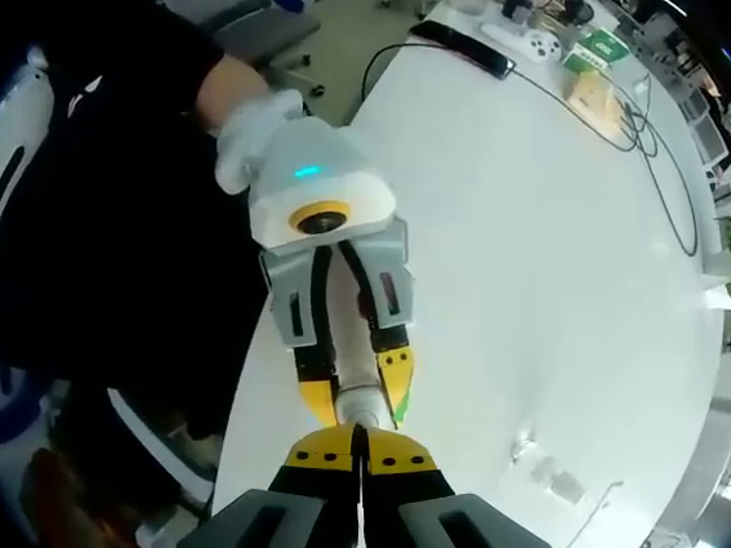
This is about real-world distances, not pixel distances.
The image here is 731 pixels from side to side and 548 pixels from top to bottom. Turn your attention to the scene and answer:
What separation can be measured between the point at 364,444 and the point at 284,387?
0.151 metres

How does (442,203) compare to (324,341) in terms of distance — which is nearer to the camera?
(324,341)

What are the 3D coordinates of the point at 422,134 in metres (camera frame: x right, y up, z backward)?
(0.058, 0.147, -0.258)

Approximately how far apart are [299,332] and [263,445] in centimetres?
14.6

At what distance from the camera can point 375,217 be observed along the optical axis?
0.426 feet

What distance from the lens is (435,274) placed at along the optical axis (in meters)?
0.236

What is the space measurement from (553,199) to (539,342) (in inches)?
6.50

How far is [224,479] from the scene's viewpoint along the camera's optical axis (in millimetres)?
198

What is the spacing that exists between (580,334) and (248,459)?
0.379m

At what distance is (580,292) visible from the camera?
0.791 feet

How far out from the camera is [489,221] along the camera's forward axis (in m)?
0.246

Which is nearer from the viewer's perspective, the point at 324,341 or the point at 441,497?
the point at 441,497

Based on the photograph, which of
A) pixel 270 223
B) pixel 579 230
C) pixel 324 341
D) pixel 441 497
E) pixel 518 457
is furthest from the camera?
pixel 579 230

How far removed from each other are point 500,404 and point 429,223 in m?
0.187

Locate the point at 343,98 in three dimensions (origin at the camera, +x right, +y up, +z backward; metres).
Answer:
(-0.107, 0.839, -1.110)

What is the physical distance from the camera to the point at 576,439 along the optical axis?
212 millimetres

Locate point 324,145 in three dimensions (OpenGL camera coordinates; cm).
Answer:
(-1.7, 5.2, -10.1)

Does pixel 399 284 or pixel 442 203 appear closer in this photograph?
pixel 399 284

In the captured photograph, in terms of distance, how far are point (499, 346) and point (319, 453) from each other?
0.209 meters

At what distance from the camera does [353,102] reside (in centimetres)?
110.7

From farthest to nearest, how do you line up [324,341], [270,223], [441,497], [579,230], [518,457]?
[579,230] > [518,457] > [324,341] > [270,223] > [441,497]

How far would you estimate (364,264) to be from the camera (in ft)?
0.528

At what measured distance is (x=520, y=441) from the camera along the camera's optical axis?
21.3 centimetres
